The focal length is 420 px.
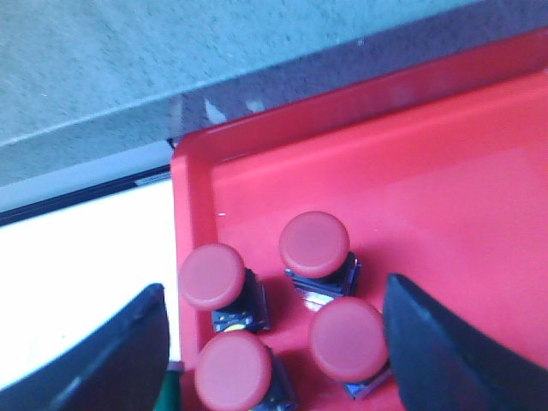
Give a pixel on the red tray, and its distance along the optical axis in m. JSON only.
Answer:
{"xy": [445, 171], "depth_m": 0.312}

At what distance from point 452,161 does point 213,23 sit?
20.4 cm

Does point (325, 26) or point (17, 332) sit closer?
point (325, 26)

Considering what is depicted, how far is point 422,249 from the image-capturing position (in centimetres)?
28.7

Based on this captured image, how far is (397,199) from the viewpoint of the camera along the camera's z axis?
0.309 m

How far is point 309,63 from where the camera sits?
0.920ft

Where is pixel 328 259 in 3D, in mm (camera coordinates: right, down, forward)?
(30, 33, 219)

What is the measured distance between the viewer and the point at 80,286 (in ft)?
1.111

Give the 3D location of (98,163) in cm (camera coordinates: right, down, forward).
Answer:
(-14.3, -2.6, 35.0)

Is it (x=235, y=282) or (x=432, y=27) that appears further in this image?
(x=432, y=27)

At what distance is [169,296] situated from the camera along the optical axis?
318 mm

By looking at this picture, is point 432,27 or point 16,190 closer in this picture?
point 432,27

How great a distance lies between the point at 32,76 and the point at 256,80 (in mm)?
181

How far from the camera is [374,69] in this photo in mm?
294

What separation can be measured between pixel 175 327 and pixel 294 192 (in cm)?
13.5

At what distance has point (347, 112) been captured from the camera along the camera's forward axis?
0.339 m

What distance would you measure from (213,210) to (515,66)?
0.259 m

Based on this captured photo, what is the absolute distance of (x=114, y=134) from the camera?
1.004 feet
